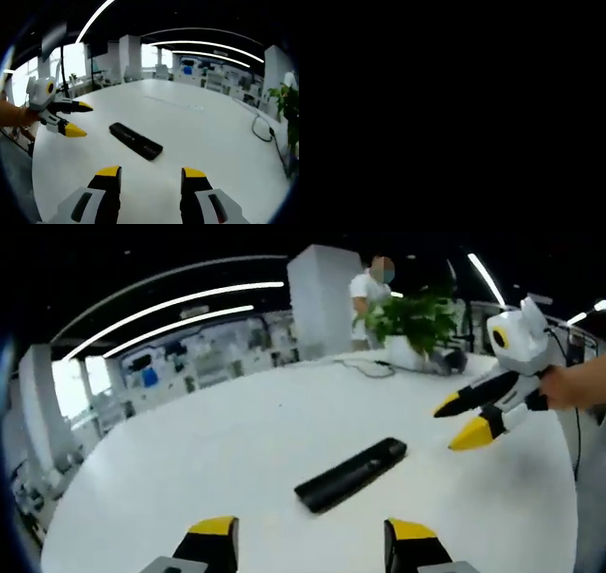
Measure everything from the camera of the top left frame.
Tell me if the remote at (135,140) would slide into a 2.1 inches opening without touching the sides.
Yes.
How far into the scene is the remote at (135,140), counting from the camera (inches)? Digits only.
8.3
